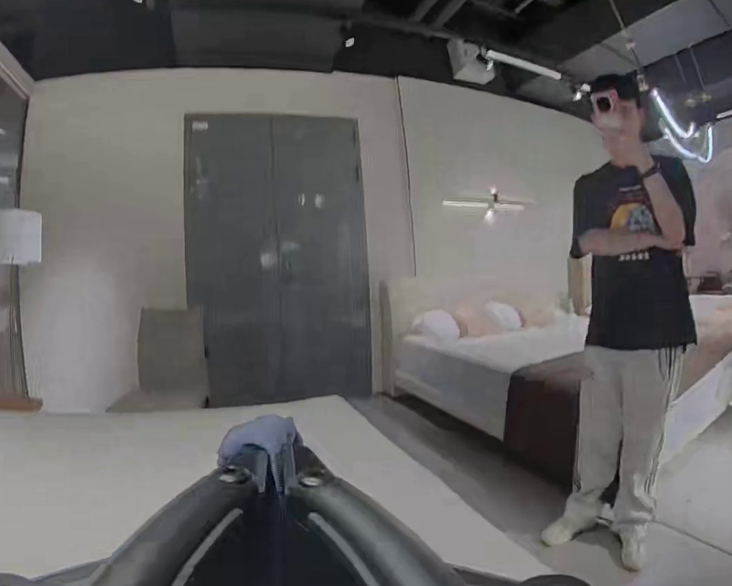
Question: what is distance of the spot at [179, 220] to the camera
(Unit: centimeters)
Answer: About 261.5 centimeters.

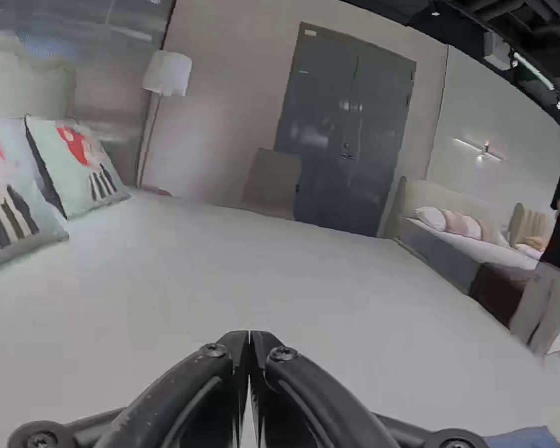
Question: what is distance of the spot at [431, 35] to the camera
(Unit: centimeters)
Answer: About 272.7 centimeters.

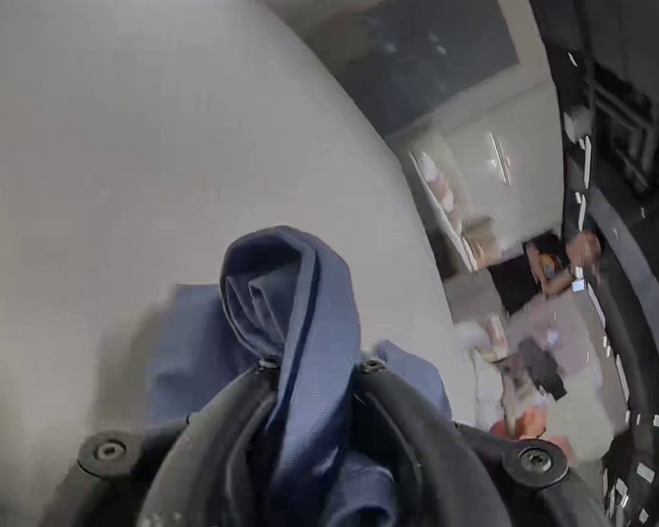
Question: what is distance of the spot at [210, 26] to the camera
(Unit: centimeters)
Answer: About 37.7 centimeters.

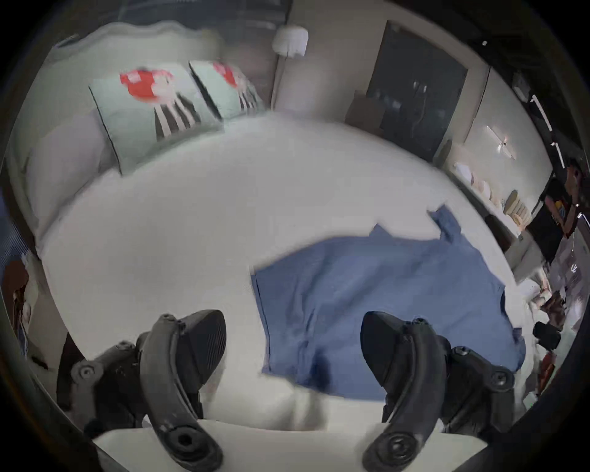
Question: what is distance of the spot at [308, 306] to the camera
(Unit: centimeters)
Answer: About 18.2 centimeters.

